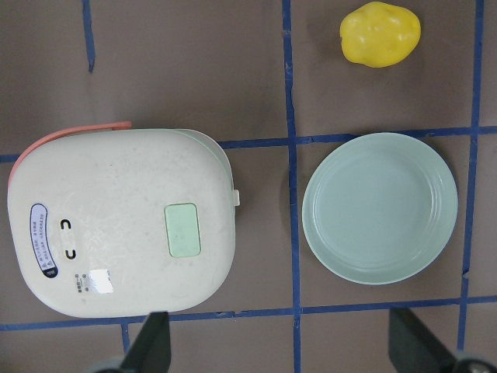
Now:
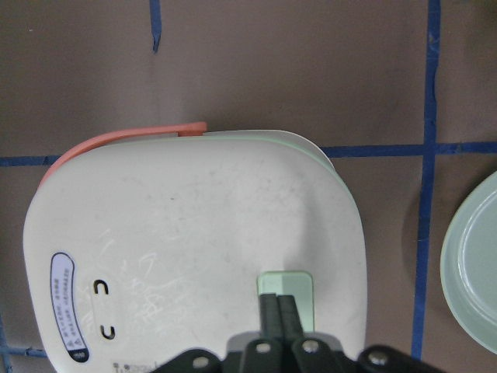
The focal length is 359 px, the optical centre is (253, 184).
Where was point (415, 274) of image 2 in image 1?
[290, 229]
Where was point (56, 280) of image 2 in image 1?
[34, 222]
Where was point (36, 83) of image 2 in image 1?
out of view
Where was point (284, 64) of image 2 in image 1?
[189, 82]
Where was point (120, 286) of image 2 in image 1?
[79, 222]
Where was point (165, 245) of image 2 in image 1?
[107, 193]
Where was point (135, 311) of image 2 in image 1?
[89, 237]
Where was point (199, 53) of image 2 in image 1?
[125, 73]
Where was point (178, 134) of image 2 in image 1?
[112, 129]
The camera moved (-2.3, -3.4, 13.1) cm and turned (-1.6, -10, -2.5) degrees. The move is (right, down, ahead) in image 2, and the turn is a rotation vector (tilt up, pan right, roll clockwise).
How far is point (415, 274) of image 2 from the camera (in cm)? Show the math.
Same point in image 1: (290, 229)
Lens distortion: small
Corrected for the turn = (290, 229) rotated by (1.6, 10, 2.5) degrees = (353, 223)
Parallax in x = 353 - 415 = -62 px
Pixels from centre = 353 - 253 = 100 px
Depth = (focal length × move right - pixels from centre × move ahead) / parallax = (359 × (-2.3) - 100 × 13.1) / (-62) = (-825.7 - 1310) / (-62) = -2135.7 / (-62) = 34.4 cm
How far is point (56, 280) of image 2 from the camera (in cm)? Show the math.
Same point in image 1: (34, 222)
Lens distortion: small
Corrected for the turn = (34, 222) rotated by (1.6, 10, 2.5) degrees = (112, 202)
Parallax in y = 202 - 280 = -78 px
Pixels from centre = 202 - 184 = 18 px
Depth = (focal length × move down - pixels from centre × move ahead) / parallax = (359 × (-3.4) - 18 × 13.1) / (-78) = (-1220.6 - 235.8) / (-78) = -1456.4 / (-78) = 18.7 cm
